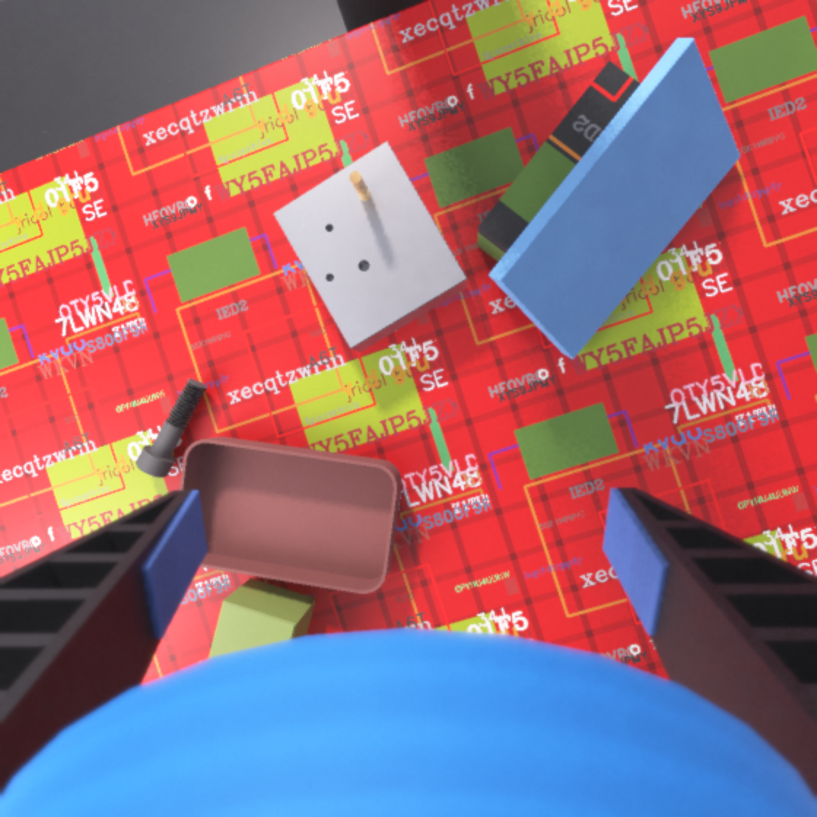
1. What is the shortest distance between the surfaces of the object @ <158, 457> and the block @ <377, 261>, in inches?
3.3 inches
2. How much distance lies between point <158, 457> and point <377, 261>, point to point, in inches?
6.3 inches
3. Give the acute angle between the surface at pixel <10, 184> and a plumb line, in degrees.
90°
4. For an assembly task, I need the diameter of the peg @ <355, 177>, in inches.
0.2 inches
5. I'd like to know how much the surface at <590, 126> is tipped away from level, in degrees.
0°
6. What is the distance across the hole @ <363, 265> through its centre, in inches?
0.2 inches
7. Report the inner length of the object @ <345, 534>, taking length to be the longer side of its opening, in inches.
4.5 inches
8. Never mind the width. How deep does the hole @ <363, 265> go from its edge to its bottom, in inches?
0.4 inches
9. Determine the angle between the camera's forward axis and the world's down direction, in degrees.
6°
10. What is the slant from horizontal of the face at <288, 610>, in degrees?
90°
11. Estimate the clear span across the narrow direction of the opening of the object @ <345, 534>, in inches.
2.6 inches
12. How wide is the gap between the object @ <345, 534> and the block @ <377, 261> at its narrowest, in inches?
2.3 inches
